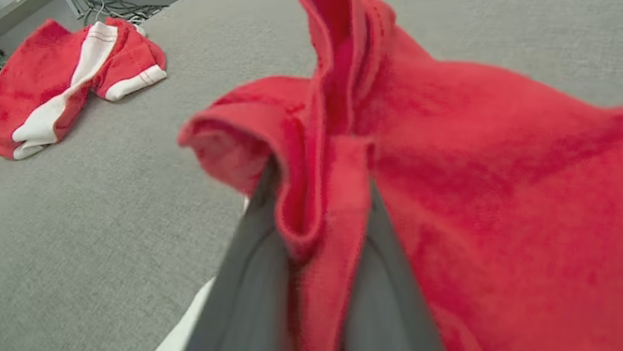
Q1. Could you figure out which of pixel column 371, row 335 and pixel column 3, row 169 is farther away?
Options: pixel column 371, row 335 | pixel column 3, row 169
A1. pixel column 3, row 169

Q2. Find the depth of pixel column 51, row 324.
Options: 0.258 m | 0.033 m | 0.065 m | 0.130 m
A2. 0.258 m

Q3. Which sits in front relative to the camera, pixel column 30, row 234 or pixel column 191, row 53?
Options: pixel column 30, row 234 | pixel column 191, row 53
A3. pixel column 30, row 234

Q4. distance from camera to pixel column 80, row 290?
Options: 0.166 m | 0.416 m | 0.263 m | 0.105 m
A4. 0.263 m

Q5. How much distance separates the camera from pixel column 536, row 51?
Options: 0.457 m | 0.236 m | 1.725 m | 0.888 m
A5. 0.236 m

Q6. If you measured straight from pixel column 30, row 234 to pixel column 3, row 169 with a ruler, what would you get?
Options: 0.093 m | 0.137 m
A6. 0.137 m

